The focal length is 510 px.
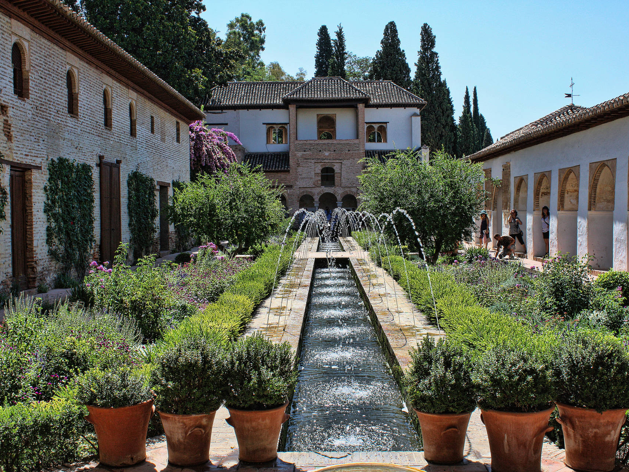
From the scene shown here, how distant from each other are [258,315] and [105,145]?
7565 mm

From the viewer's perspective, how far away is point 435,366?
3.20 meters

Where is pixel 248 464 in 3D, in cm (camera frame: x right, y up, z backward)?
(-40, -140, -316)

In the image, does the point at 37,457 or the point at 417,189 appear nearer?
the point at 37,457

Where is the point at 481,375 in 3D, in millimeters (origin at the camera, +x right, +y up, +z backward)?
(994, -831, -3057)

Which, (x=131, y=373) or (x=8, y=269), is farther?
(x=8, y=269)

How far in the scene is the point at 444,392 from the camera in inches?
122

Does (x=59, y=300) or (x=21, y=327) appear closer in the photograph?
(x=21, y=327)

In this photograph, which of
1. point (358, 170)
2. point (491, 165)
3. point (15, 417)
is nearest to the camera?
point (15, 417)

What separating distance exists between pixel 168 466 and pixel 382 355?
381 centimetres

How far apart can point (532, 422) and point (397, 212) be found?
1056 centimetres

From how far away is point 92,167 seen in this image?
479 inches

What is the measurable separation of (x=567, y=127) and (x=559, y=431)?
10.3 m

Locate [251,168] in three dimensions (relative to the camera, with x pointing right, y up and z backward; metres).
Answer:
(-3.69, 3.99, -30.37)

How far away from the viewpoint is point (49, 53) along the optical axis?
1034 centimetres

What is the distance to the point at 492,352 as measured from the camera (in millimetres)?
3225

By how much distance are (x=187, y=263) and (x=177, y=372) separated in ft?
29.6

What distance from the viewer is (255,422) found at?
3155 mm

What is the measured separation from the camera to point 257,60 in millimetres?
46721

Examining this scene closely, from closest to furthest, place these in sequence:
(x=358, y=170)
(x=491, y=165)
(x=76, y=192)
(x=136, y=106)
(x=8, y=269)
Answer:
(x=8, y=269), (x=76, y=192), (x=136, y=106), (x=491, y=165), (x=358, y=170)

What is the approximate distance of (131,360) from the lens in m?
4.39

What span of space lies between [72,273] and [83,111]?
3.68 metres

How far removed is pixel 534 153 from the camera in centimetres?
1531
